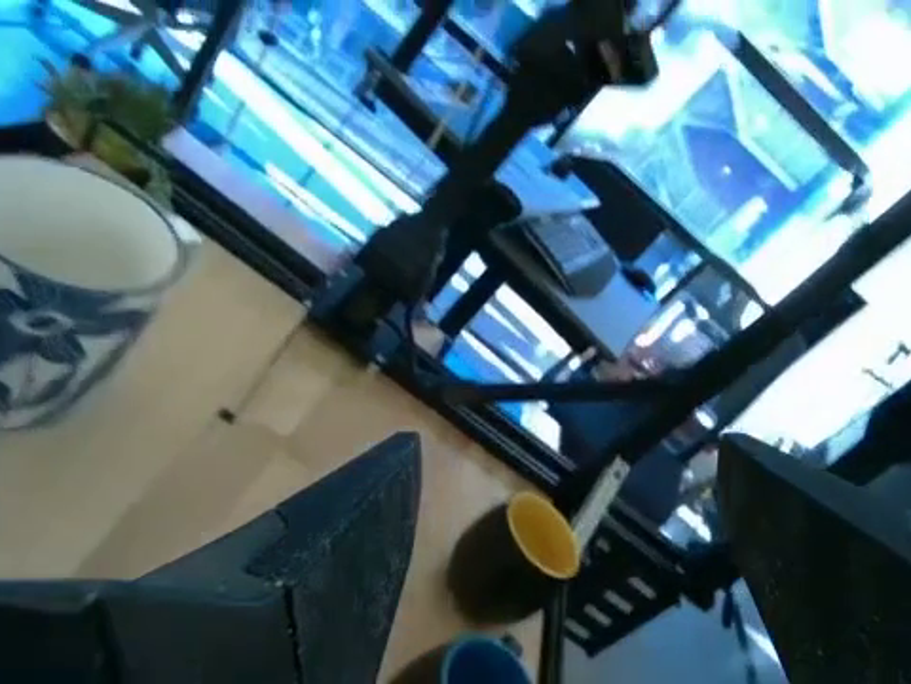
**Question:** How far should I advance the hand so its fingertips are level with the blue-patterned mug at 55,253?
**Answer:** 152 millimeters.

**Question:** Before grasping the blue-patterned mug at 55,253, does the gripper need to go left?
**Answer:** yes

